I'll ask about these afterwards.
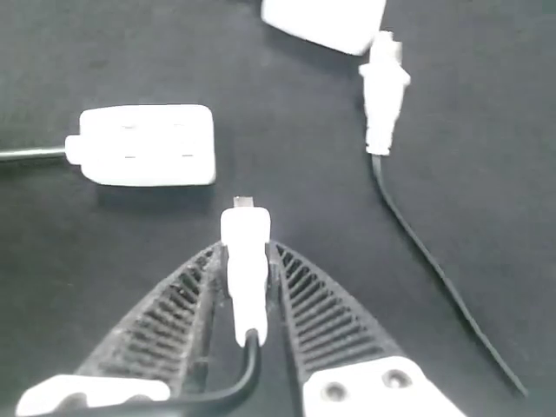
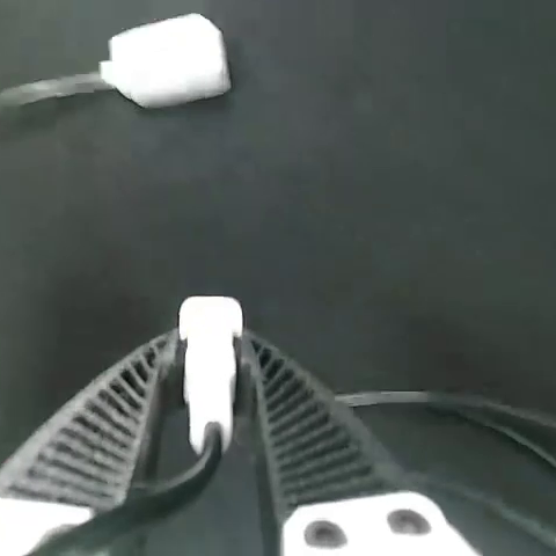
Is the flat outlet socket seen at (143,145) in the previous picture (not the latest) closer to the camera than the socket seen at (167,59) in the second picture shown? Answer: yes
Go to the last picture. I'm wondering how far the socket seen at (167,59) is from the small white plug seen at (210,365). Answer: 18.6 cm
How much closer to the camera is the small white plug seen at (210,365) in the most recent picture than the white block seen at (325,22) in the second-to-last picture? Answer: 5.6 cm
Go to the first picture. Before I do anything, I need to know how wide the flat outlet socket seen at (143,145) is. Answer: 3.2 cm
